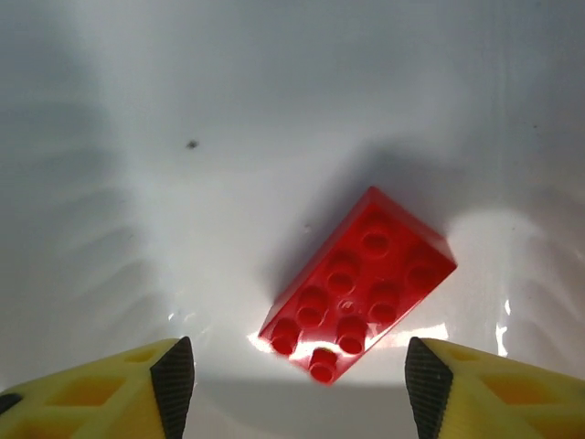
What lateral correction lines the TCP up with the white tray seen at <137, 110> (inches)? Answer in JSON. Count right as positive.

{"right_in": -2.2}

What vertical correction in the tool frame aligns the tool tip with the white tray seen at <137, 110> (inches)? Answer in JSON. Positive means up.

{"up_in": 2.1}

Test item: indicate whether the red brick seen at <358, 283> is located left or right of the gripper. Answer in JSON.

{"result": "right"}

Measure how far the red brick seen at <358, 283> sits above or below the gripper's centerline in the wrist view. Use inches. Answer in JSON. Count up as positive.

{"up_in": 0.3}

